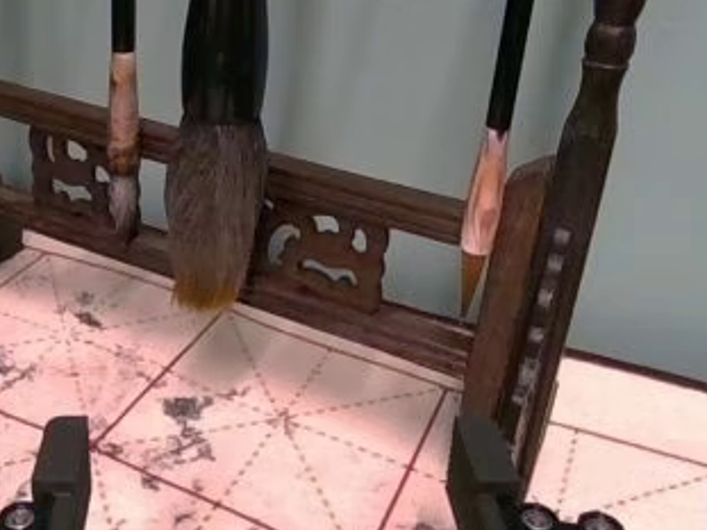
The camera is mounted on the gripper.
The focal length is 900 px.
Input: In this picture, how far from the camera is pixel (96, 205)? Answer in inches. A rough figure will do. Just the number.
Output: 13
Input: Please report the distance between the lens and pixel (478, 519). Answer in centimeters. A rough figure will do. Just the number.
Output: 15
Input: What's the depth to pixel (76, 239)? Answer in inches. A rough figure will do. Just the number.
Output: 13
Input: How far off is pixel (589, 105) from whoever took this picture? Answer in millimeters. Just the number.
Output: 237
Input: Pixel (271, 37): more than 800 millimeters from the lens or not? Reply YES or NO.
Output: NO.
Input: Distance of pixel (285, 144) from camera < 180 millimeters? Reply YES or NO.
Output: NO.
